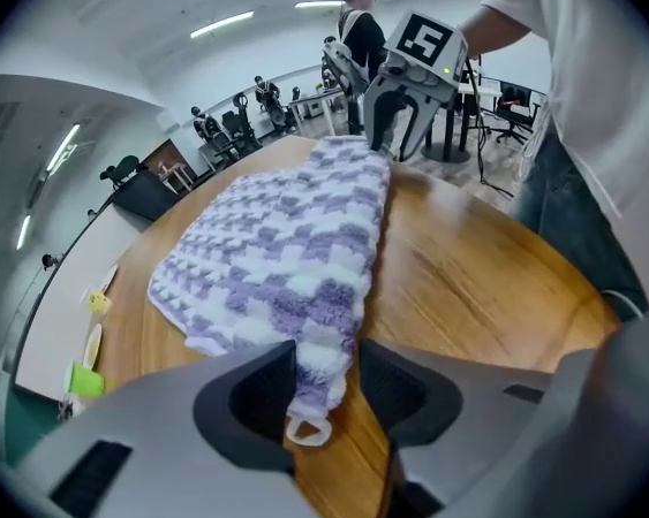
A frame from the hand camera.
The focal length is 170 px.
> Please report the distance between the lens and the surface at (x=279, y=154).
The surface at (x=279, y=154) sits about 451 mm away.
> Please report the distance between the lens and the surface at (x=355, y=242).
The surface at (x=355, y=242) sits about 141 mm away.
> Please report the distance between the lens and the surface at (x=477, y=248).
The surface at (x=477, y=248) sits about 141 mm away.
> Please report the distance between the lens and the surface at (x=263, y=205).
The surface at (x=263, y=205) sits about 284 mm away.
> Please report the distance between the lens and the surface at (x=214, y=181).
The surface at (x=214, y=181) sits about 505 mm away.
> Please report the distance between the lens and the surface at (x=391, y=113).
The surface at (x=391, y=113) sits about 208 mm away.
